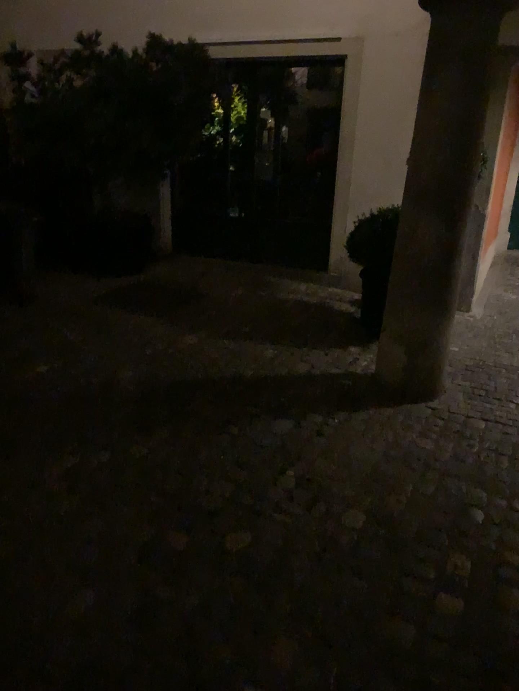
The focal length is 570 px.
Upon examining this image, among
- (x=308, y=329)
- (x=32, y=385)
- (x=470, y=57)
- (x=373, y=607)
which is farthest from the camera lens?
(x=308, y=329)

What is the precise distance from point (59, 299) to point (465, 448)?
11.0ft

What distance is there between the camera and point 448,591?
1.97 m

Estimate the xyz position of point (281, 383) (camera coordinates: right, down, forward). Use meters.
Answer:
(0.14, 0.28, 3.53)

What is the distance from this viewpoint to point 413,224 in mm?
3131

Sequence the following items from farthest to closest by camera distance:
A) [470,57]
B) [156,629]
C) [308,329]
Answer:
[308,329], [470,57], [156,629]

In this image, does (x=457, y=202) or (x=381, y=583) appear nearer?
(x=381, y=583)

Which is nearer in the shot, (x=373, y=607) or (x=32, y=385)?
(x=373, y=607)

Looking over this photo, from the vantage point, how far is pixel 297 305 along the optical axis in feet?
16.4

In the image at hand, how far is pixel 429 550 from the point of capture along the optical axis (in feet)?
7.09

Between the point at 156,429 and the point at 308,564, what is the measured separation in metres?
1.14

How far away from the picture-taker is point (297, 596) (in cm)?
191

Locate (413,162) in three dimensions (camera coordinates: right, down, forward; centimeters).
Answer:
(84, -95, 310)

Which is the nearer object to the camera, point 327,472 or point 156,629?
point 156,629

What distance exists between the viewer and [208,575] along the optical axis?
197 centimetres

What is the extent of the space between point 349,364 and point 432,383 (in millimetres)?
622

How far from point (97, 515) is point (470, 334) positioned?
133 inches

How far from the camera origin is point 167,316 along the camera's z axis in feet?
14.8

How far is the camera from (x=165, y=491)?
7.89 feet

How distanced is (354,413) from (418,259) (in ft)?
3.06

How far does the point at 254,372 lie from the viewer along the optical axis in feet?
12.0

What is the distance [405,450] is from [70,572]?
1678 mm

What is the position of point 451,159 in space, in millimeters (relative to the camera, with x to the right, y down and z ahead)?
(1013, -939, 3012)
